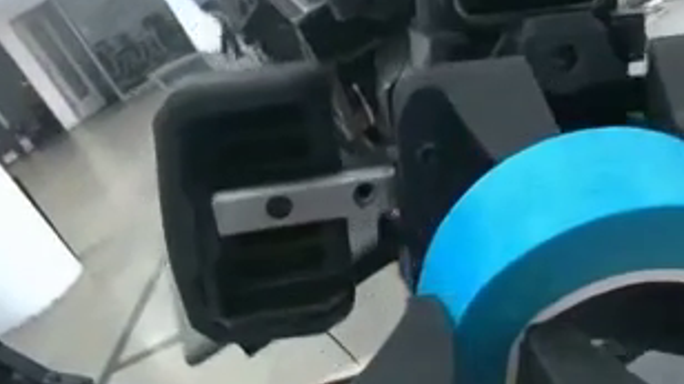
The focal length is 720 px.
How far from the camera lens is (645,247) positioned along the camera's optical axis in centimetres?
9.0

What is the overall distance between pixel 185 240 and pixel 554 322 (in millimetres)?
101

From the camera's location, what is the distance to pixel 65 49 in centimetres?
473.2

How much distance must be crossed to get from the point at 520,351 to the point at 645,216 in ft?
0.077

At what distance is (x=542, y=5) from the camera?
0.192 meters

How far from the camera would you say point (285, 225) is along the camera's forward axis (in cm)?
17.5

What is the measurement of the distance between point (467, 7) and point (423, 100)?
47 mm

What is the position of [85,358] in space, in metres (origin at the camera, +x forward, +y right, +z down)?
(3.239, -1.099, 0.722)

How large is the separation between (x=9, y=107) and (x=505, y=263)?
505.3 centimetres

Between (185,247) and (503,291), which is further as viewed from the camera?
(185,247)

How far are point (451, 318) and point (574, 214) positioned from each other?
21mm

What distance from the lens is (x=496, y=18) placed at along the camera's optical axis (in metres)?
0.192

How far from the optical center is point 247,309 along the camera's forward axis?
18.2 cm

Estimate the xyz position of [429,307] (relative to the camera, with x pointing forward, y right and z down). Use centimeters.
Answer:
(9.8, 1.2, 1.6)

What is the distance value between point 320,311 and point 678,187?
10.9cm

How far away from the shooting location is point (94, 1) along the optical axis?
473.3cm

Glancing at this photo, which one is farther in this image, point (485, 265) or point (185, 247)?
point (185, 247)

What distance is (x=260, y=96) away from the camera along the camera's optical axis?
16.6 centimetres

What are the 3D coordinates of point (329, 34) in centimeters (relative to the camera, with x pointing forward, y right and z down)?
(26.0, -0.4, -5.6)

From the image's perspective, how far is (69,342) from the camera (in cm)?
349.6
